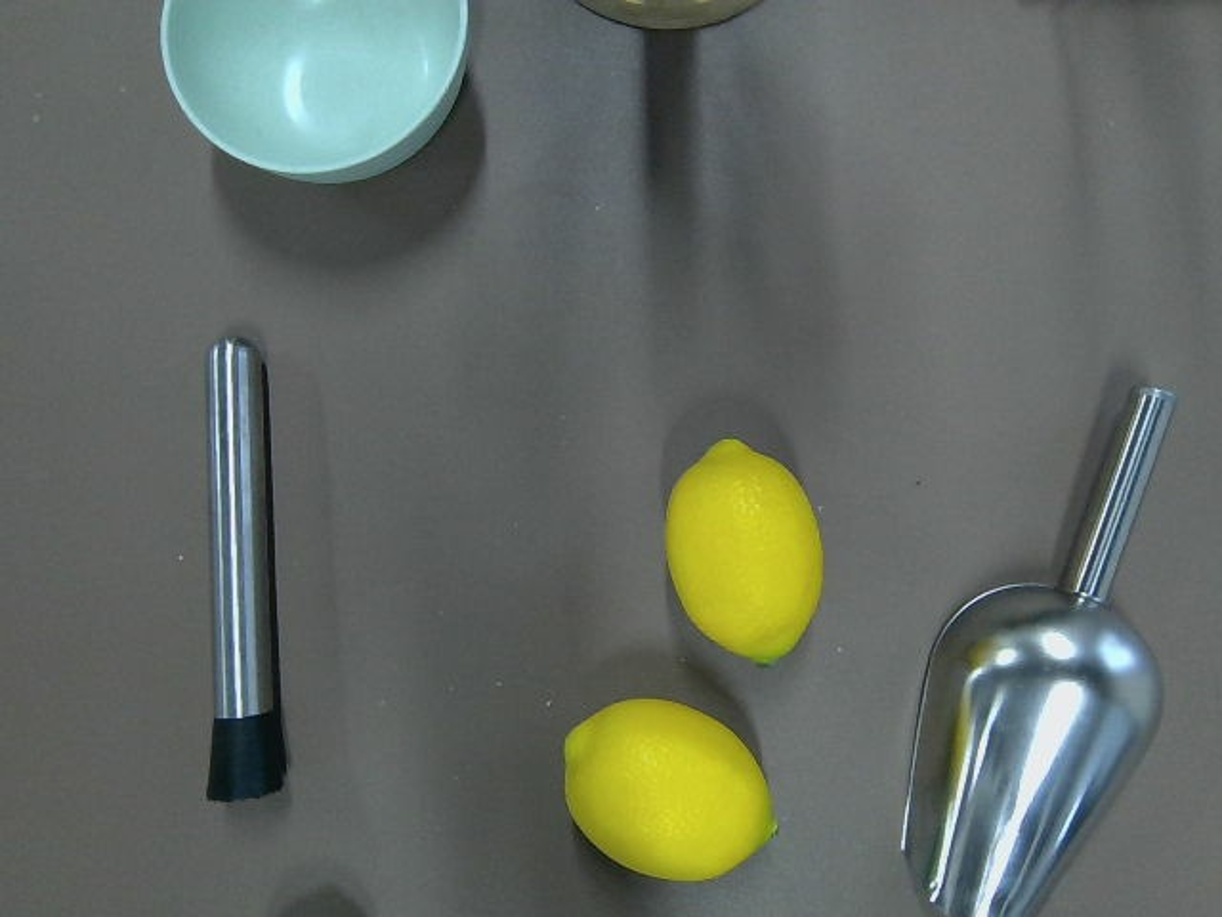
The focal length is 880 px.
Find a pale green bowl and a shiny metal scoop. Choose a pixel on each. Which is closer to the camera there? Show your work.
Pale green bowl: pixel (316, 77), depth ≈ 42.8 cm
Shiny metal scoop: pixel (1032, 734), depth ≈ 36.7 cm
Comparison: 36.7 < 42.8
Answer: shiny metal scoop
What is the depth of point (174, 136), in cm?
43.6
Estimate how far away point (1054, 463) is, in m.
0.40
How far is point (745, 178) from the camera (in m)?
0.42
